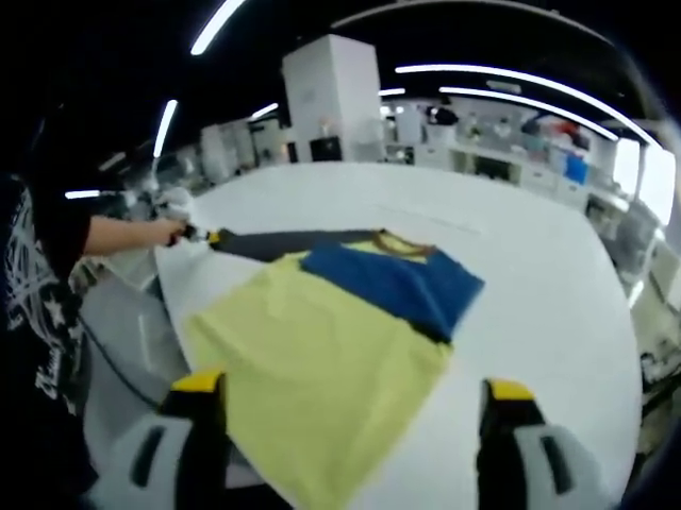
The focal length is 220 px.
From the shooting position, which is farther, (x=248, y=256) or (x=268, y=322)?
(x=248, y=256)

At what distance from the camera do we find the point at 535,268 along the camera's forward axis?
1.093 feet

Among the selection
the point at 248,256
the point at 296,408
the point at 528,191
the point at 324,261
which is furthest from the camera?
the point at 528,191

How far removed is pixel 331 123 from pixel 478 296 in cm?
292.1

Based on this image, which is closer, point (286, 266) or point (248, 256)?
point (286, 266)

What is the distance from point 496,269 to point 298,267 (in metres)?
0.37

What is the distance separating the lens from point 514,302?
282mm

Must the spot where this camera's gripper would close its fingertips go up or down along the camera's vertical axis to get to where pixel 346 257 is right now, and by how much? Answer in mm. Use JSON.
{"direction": "up", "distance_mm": 85}

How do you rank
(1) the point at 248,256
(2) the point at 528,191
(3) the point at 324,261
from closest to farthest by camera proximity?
(3) the point at 324,261 → (1) the point at 248,256 → (2) the point at 528,191

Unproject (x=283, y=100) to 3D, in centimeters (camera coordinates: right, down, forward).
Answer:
(-98.6, -260.2, 249.8)

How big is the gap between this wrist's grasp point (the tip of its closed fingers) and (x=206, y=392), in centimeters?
9.2

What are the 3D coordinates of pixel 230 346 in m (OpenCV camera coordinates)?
(-0.172, 0.106, 0.278)

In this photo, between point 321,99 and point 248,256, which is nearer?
point 248,256

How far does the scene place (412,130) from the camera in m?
2.05

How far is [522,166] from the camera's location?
4.957 ft

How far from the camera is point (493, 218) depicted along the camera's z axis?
51.4cm

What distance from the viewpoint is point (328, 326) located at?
0.30 m

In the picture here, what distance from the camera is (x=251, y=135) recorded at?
4943 mm

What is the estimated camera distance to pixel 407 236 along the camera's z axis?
1.540 ft

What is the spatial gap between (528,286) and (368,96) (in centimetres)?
337.7

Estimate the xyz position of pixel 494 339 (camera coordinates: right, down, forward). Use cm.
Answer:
(19.0, 8.7, 24.0)

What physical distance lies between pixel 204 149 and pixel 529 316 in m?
6.47

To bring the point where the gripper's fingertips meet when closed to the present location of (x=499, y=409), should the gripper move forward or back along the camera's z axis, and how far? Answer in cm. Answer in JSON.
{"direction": "back", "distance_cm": 6.4}

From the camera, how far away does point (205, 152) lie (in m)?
4.24

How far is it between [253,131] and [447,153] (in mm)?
5477

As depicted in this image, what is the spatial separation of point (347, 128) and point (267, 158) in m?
3.90

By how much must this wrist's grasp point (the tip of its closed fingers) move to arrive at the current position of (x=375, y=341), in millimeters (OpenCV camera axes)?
(21, 29, 140)
